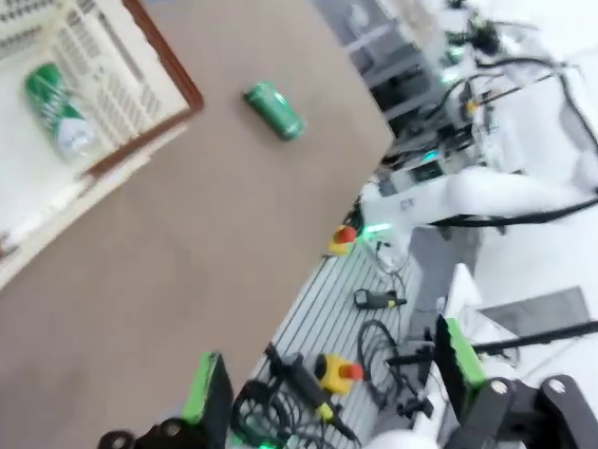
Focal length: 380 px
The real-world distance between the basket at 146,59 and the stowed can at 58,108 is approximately 15.3 cm.
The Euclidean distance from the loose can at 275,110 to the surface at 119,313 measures 46.0 cm.
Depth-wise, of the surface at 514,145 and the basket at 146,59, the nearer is the basket at 146,59.
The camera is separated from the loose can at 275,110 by 70.8 cm.
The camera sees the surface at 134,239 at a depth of 48.4 cm.
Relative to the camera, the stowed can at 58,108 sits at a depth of 40.0 cm.
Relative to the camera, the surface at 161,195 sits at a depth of 53.1 cm.
